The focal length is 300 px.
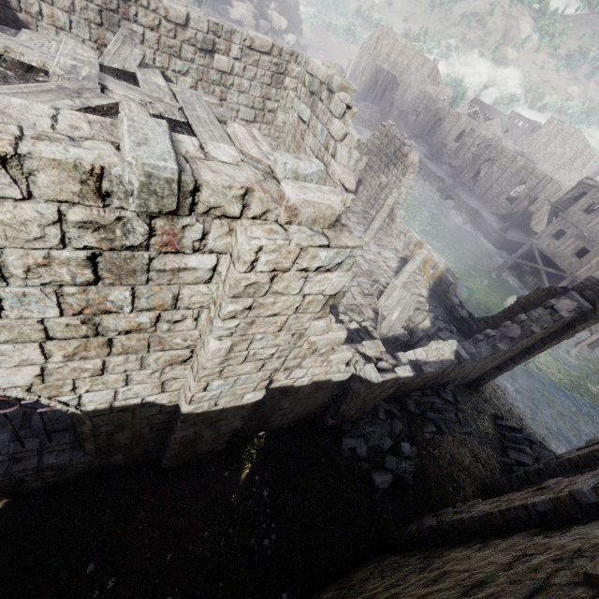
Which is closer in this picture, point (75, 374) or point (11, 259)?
point (11, 259)

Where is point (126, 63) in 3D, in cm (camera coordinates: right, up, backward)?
(-412, 564, -715)

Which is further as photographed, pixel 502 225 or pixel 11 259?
pixel 502 225

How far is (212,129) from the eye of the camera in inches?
230

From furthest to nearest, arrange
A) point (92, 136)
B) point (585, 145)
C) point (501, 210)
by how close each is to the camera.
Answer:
point (585, 145), point (501, 210), point (92, 136)

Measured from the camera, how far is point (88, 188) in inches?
80.0

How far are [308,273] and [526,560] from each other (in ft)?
14.9

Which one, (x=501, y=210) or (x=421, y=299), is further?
(x=501, y=210)

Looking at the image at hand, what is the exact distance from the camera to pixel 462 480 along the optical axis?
10133 mm

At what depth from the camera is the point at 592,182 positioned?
86.7 ft

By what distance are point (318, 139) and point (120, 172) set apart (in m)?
8.98

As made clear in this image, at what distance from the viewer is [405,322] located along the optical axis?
45.1 ft

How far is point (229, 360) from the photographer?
398 cm

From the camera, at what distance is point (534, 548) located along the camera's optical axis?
13.2 feet

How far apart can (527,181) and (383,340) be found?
133 feet

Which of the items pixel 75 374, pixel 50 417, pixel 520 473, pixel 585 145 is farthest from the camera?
pixel 585 145

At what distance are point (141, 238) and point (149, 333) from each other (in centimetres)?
140

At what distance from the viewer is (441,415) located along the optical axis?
11516 mm

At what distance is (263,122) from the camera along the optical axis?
1148 cm

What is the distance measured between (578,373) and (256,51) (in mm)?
30481

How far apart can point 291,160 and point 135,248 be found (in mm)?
1691

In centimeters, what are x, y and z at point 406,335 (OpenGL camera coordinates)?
(455, -153, -1270)

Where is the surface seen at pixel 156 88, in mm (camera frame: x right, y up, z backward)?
(-3167, 4682, -6645)
